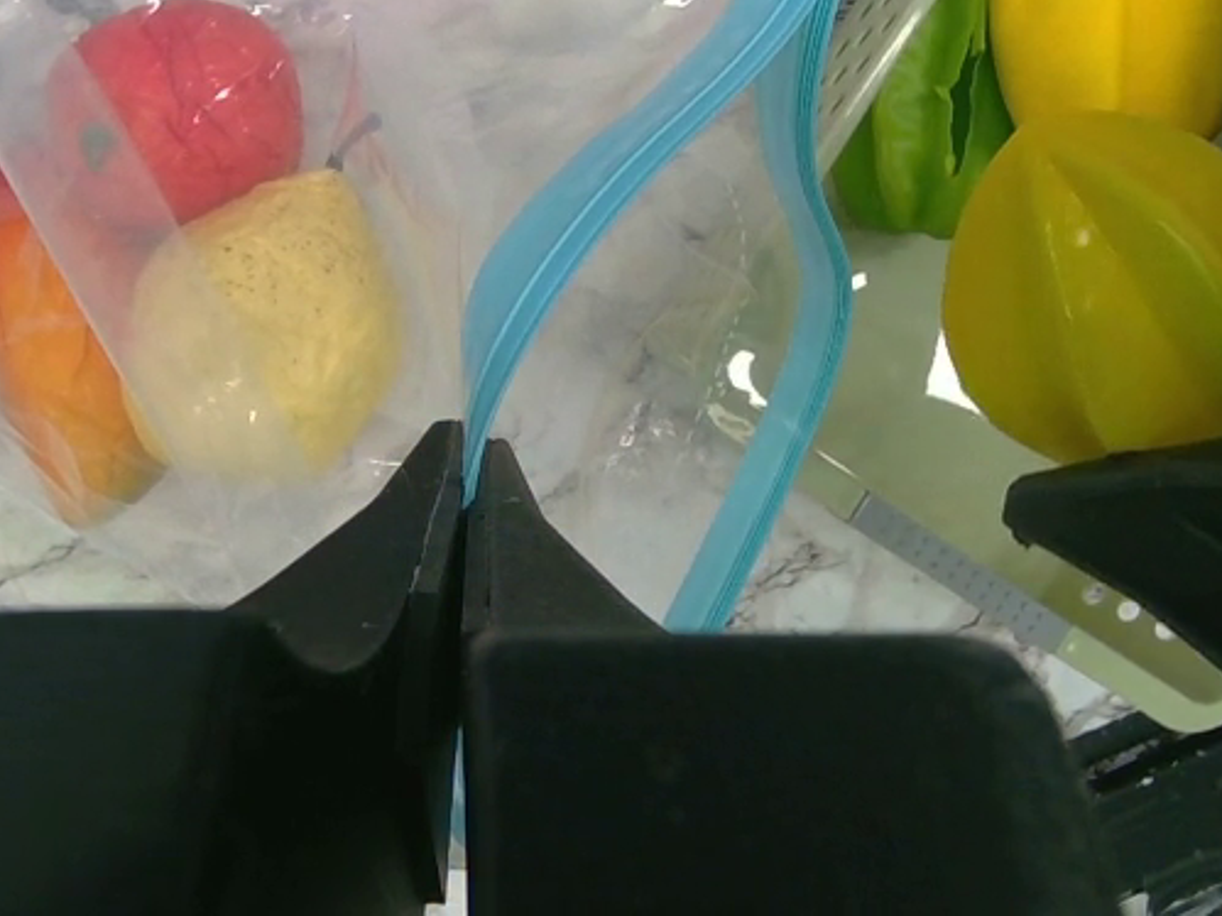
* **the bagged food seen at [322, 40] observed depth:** 31.8 centimetres
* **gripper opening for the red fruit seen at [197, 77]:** 6.8 centimetres
